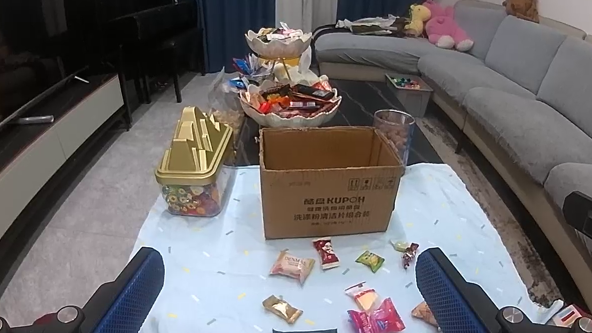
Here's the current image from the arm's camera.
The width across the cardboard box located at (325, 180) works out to 0.228 m.
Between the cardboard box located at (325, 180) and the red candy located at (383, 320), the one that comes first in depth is the red candy.
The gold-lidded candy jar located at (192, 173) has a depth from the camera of 0.546 m.
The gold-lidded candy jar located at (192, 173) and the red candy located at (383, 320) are 0.407 m apart.
